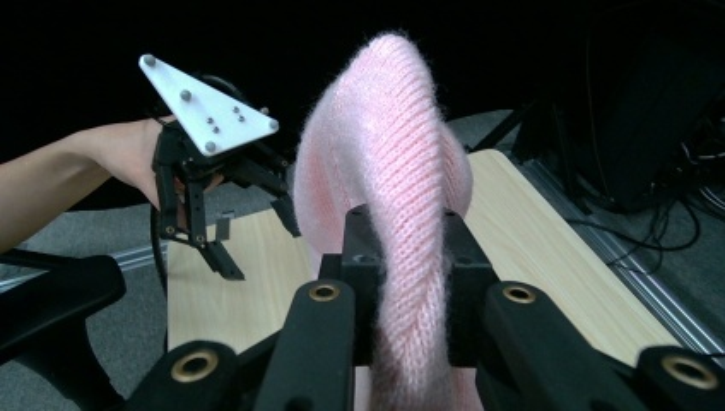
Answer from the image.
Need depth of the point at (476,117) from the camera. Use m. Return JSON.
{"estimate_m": 1.747}
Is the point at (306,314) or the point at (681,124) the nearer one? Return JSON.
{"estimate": "point at (306,314)"}
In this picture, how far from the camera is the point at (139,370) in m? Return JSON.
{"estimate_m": 1.106}
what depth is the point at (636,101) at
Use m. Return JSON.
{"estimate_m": 1.219}
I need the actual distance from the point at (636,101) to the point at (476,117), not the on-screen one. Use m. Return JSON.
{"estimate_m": 0.650}
